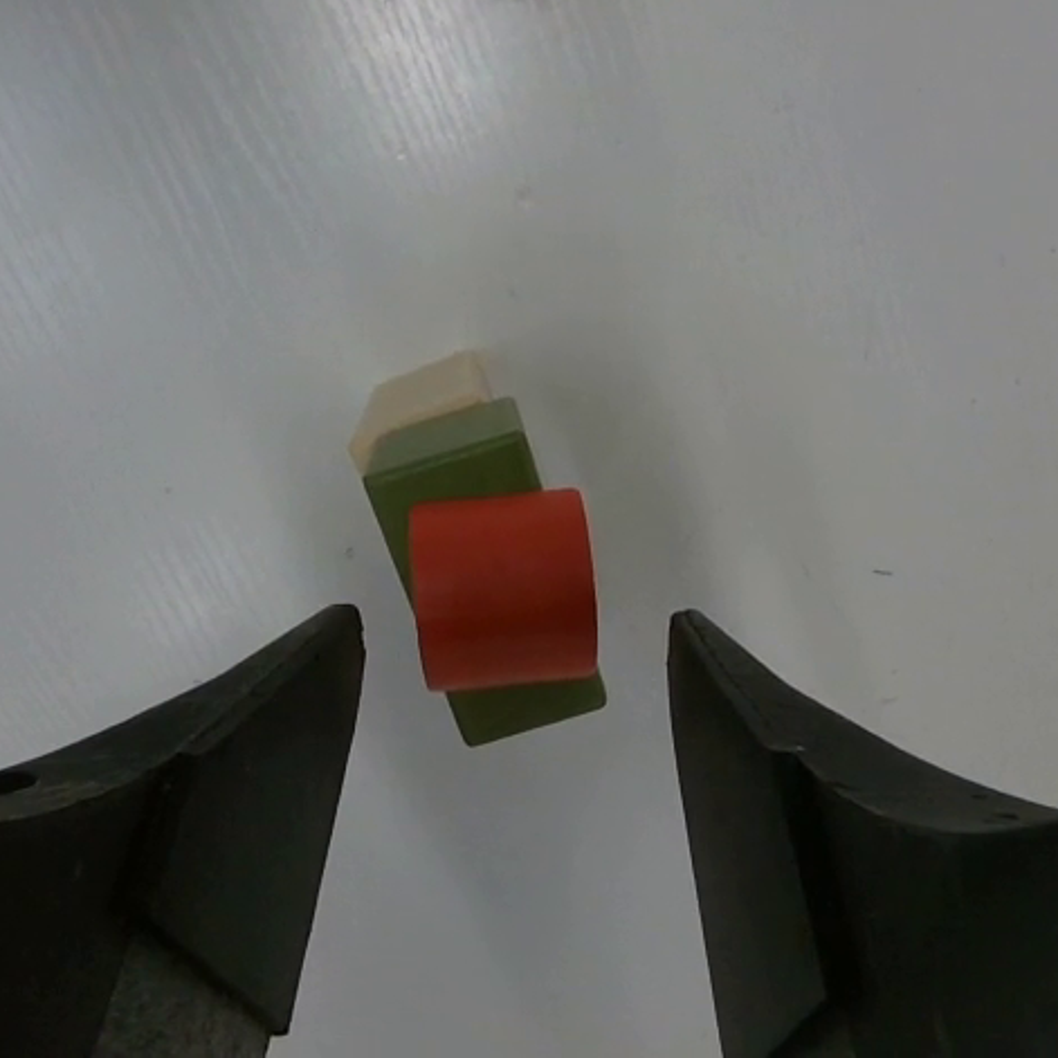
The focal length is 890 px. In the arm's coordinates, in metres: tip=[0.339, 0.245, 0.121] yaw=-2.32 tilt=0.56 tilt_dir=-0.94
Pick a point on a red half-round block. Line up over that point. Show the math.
Red half-round block: pixel (504, 573)
Going straight down, the gripper lands at: (510, 625)
Error right in the picture ≈ 0.000 m
Error up in the picture ≈ 0.008 m
Picture right, in the arm's axes = (cos(yaw), sin(yaw)) = (cos(-2.32), sin(-2.32)) = (-0.681, -0.732)
Picture up, in the arm's axes = (-sin(yaw), cos(yaw)) = (0.732, -0.681)
Move = error right × picture right + error up × picture up = 0.000 × (-0.681, -0.732) + 0.008 × (0.732, -0.681) = (0.006, -0.005) m
Goal = tip + move = (0.339, 0.245) + (0.006, -0.005) = (0.345, 0.240) m
Length of the move = √(0.006² + (-0.005)²) = 0.008 m
Lined up to begin with (within 0.02 m)? 0.008 < 0.02, so yes
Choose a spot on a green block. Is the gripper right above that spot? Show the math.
Green block: pixel (468, 452)
Going straight down, the gripper lands at: (510, 625)
Error right in the picture ≈ -0.006 m
Error up in the picture ≈ 0.026 m
Picture right, in the arm's axes = (cos(yaw), sin(yaw)) = (cos(-2.32), sin(-2.32)) = (-0.681, -0.732)
Picture up, in the arm's axes = (-sin(yaw), cos(yaw)) = (0.732, -0.681)
Move = error right × picture right + error up × picture up = -0.006 × (-0.681, -0.732) + 0.026 × (0.732, -0.681) = (0.023, -0.013) m
Goal = tip + move = (0.339, 0.245) + (0.023, -0.013) = (0.362, 0.232) m
Length of the move = √(0.023² + (-0.013)²) = 0.026 m
Lined up (within 0.02 m)? 0.026 ≥ 0.02, so no
